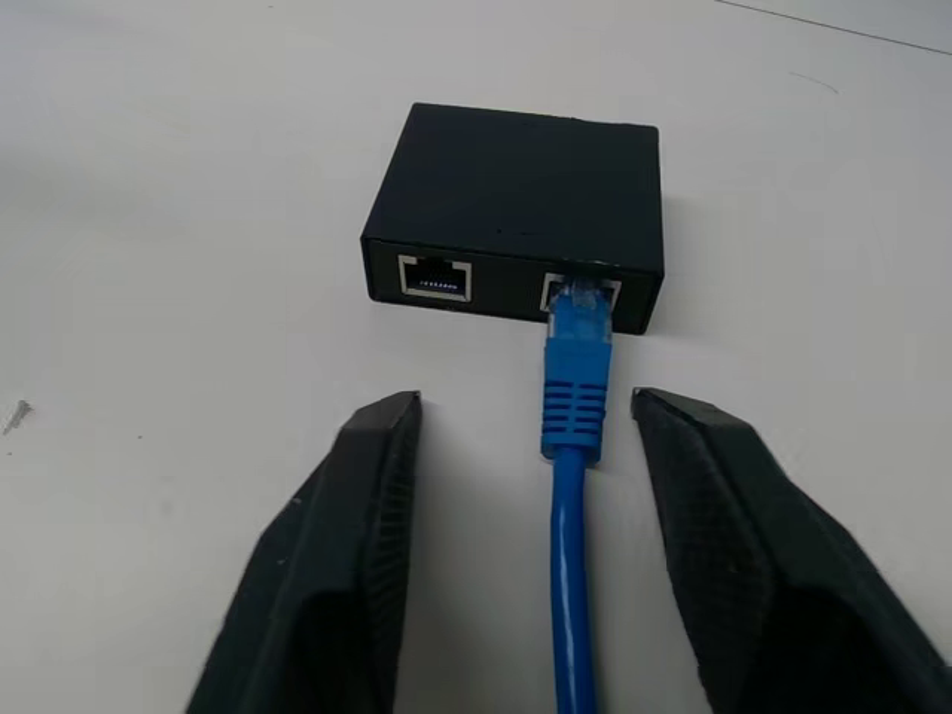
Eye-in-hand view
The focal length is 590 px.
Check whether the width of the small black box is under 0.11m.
yes

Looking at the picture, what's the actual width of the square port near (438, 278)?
0.014m

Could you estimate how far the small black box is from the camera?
0.114m

